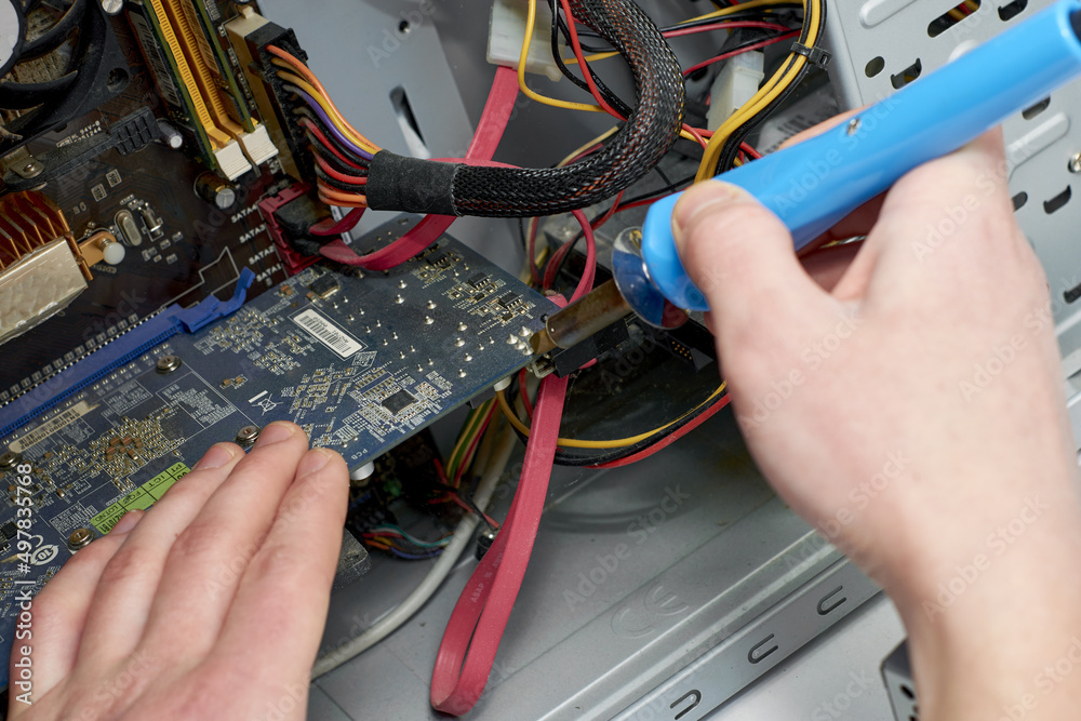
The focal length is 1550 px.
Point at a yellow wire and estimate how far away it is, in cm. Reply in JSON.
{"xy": [599, 444], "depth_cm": 43.8}
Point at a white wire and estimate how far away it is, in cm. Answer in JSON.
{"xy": [437, 569], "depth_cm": 45.9}
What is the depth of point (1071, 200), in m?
0.45
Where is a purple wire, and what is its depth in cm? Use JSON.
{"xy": [331, 123], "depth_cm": 42.7}
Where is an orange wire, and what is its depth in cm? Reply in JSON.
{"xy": [317, 87], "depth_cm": 42.3}
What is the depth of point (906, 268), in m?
0.31
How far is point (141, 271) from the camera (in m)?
0.44
